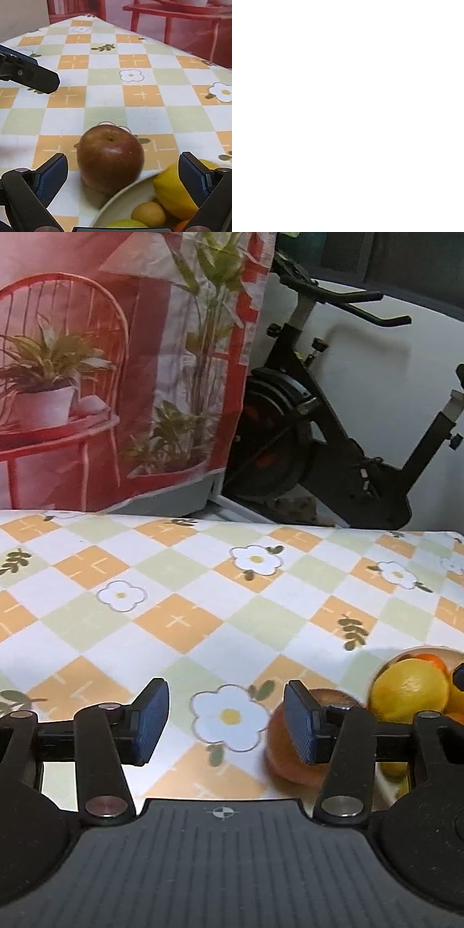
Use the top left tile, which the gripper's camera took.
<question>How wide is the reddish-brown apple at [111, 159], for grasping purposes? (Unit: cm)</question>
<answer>6.0 cm</answer>
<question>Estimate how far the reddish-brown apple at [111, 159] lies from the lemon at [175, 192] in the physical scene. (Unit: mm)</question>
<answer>60 mm</answer>
